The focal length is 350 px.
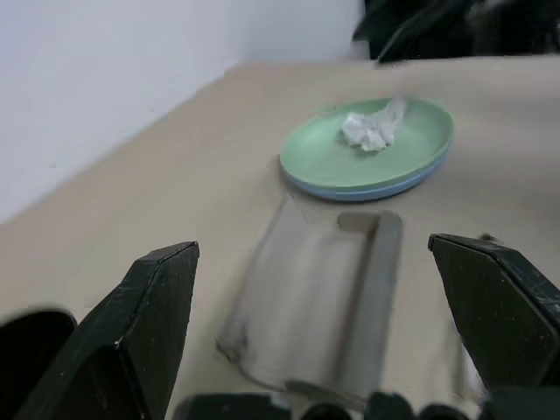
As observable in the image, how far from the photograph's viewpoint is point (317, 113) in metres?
0.471

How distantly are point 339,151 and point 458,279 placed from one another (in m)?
0.311

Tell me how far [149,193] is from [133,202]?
0.071 feet

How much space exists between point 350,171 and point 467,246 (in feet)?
0.915

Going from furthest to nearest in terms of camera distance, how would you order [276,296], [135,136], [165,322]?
[135,136]
[276,296]
[165,322]

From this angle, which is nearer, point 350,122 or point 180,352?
point 180,352

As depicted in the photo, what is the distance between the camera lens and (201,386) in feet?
0.785

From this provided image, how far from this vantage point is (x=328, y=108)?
1.551ft

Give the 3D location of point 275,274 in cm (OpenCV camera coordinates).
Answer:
(-0.4, 4.5, 24.4)

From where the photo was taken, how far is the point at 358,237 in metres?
0.283

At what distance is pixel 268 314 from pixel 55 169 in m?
0.490

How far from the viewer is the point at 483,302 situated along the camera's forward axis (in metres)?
0.078

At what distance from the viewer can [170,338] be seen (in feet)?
0.250

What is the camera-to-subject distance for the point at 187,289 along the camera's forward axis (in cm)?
9.4

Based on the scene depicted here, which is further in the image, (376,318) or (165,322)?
(376,318)

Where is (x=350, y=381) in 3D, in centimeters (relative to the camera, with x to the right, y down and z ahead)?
(3.6, 8.8, 17.6)

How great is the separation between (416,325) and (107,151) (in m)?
0.576

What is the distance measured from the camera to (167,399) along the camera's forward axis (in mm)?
73

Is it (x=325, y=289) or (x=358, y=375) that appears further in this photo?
(x=325, y=289)

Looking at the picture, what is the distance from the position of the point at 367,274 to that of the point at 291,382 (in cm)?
8.7

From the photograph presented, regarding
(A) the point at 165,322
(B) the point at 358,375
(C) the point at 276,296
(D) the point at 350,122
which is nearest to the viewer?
(A) the point at 165,322

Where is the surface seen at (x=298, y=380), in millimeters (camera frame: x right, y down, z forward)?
(11, 102, 206)

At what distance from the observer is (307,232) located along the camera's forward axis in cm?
29.7
